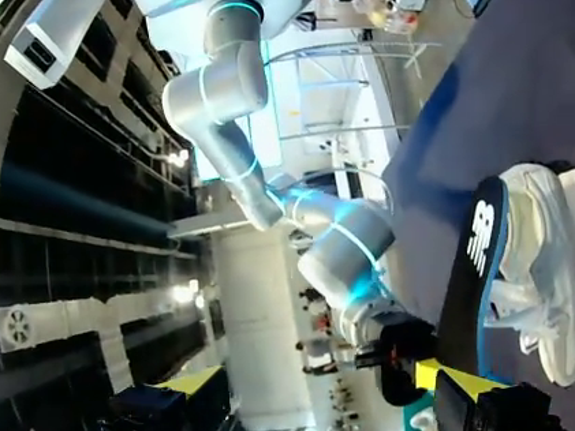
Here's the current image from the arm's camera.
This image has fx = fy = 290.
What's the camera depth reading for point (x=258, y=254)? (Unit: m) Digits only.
7.18
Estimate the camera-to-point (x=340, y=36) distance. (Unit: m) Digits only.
3.05
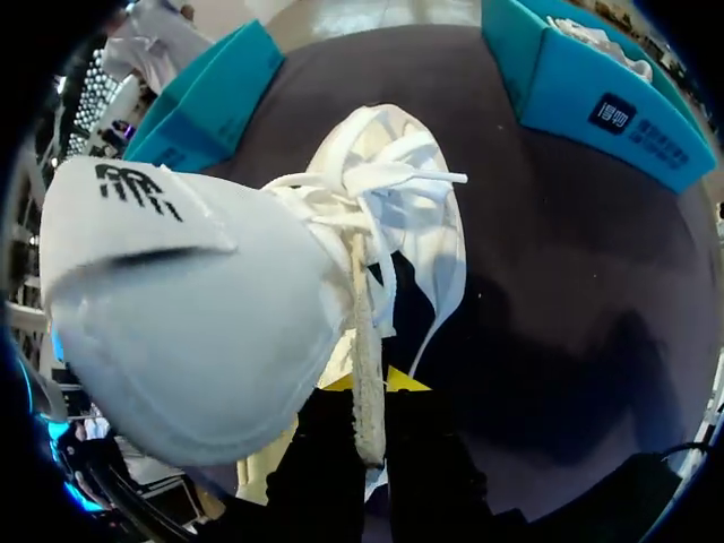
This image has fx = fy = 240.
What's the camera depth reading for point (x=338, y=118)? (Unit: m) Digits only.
0.25
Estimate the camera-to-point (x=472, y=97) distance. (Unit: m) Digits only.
0.22
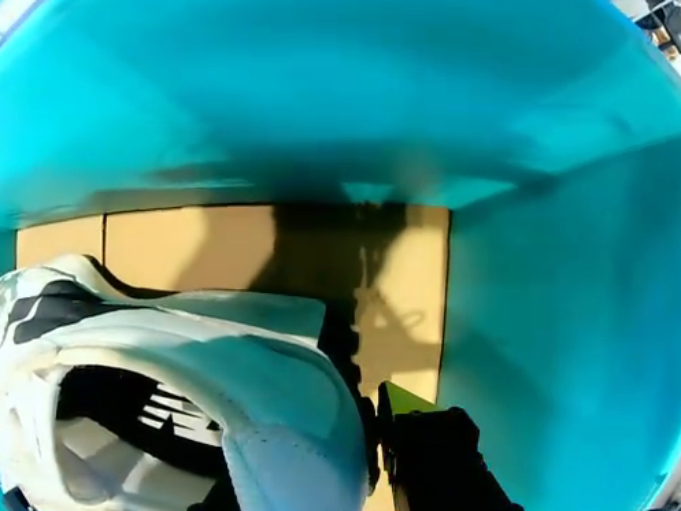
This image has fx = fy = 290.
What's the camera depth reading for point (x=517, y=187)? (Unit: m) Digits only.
0.09
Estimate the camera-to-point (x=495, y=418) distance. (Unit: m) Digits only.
0.09
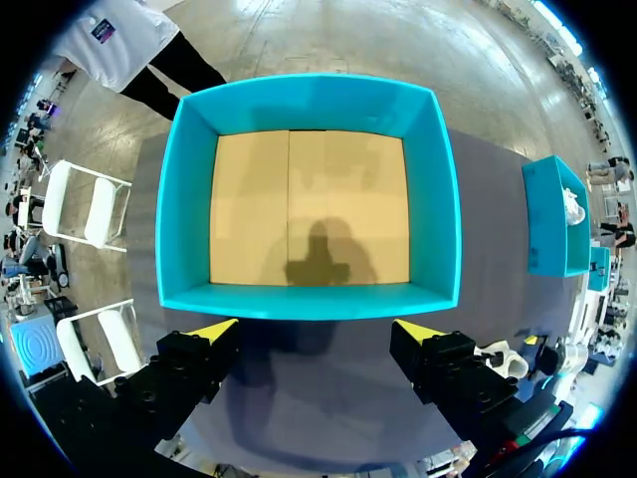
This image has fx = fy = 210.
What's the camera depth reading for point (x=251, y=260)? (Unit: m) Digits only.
0.34
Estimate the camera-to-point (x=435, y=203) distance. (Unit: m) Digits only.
0.25
